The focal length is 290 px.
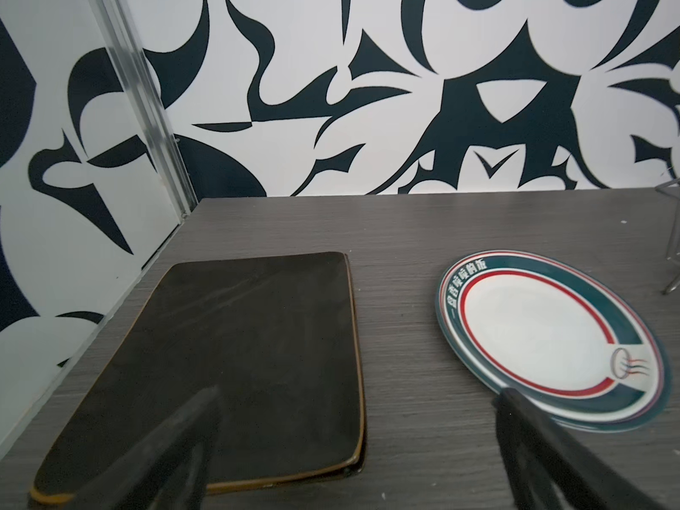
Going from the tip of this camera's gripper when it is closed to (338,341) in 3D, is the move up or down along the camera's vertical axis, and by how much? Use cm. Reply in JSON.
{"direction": "down", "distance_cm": 2.1}

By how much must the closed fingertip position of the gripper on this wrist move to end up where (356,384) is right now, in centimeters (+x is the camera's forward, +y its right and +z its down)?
(11.7, 0.9, 4.2)

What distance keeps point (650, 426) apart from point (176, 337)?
1.324 feet

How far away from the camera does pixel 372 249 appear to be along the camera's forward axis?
1.340 feet

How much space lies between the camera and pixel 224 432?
0.201m

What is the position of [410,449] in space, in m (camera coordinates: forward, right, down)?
(0.222, 0.055, 0.140)

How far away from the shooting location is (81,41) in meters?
0.377

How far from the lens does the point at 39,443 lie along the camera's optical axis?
24.7cm

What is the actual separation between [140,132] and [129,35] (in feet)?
0.414

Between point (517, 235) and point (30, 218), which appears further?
point (517, 235)

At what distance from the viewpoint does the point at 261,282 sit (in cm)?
30.9

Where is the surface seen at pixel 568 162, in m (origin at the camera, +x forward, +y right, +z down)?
(0.523, 0.445, -0.167)

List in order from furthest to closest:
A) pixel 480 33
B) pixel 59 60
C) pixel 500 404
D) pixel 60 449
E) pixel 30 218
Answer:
pixel 480 33, pixel 59 60, pixel 30 218, pixel 60 449, pixel 500 404

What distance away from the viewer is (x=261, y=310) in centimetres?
28.0

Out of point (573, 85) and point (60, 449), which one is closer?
point (60, 449)

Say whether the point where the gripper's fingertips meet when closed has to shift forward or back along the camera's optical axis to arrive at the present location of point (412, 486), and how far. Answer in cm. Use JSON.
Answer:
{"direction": "forward", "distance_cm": 10.9}

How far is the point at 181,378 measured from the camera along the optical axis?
0.234 metres

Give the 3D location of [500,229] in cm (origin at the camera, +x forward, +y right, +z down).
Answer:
(43.0, 25.2, -3.8)

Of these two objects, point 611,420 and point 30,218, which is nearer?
point 611,420

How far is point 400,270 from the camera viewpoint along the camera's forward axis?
37.5 cm

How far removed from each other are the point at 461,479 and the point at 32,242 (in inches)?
18.19

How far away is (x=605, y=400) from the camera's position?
0.220 m

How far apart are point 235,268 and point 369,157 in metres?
0.325

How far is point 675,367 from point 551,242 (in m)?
0.187

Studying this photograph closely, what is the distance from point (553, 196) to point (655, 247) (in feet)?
0.523

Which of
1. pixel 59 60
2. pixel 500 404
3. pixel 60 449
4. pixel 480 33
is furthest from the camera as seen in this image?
pixel 480 33

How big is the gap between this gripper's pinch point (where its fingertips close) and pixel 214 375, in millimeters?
176
